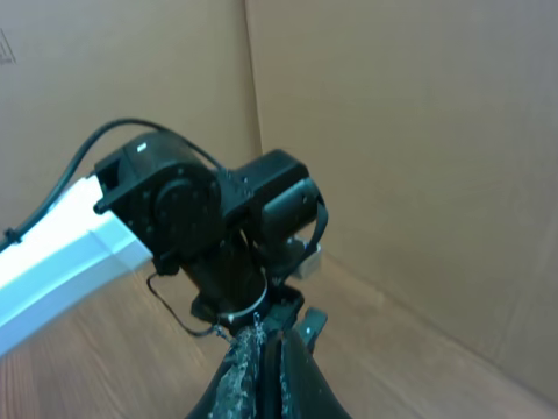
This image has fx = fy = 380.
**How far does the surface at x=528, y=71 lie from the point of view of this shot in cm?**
Roughly 44.0 centimetres

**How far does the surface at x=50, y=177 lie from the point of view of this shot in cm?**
Roughly 82.2 centimetres

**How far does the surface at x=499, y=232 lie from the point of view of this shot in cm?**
Roughly 55.4 centimetres

